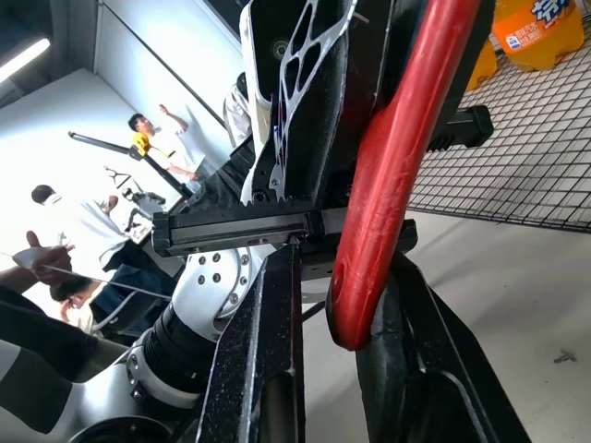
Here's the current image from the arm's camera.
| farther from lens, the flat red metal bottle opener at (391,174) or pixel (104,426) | Pixel (104,426). |
